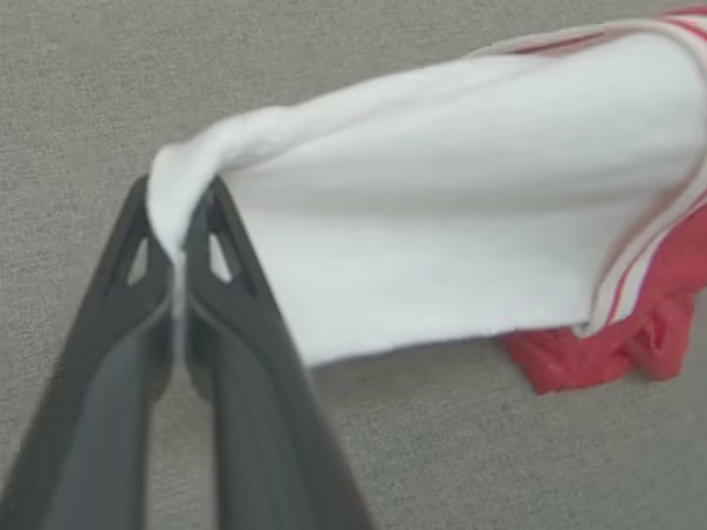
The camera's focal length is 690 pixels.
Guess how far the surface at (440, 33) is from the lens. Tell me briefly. Close to 0.424 m.
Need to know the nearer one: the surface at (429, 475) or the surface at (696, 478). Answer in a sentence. Pretty sure it's the surface at (429, 475).
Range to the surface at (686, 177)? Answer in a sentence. It's about 0.151 m away.
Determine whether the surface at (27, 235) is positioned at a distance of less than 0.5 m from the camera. yes
